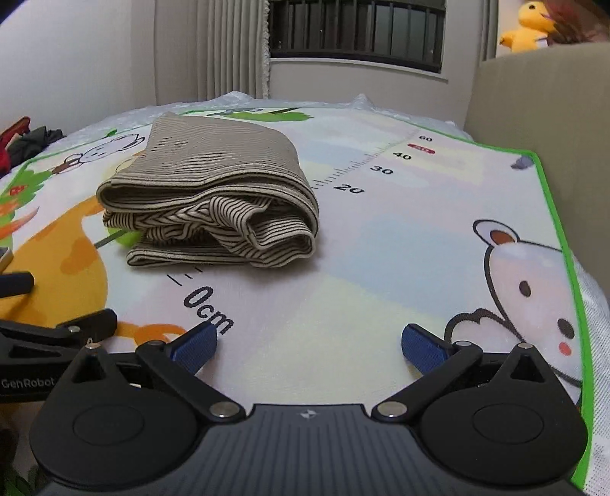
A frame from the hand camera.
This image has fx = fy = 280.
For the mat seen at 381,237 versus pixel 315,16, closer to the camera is the mat seen at 381,237.
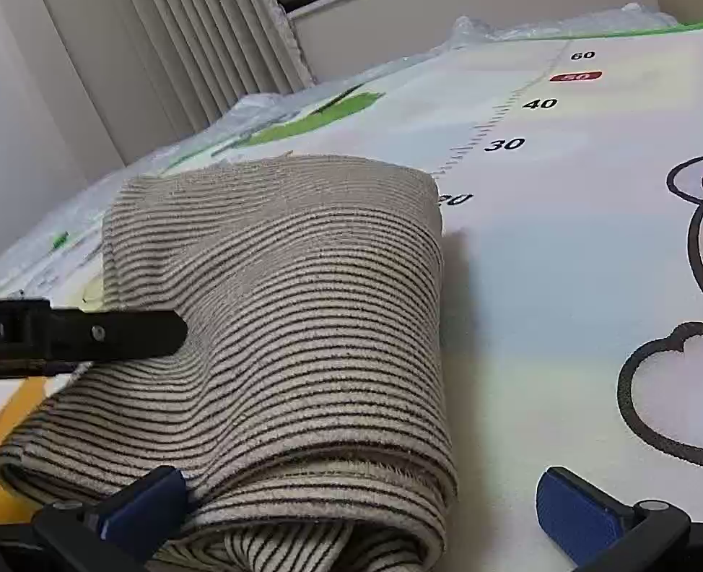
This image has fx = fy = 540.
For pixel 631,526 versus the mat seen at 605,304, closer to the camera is pixel 631,526.
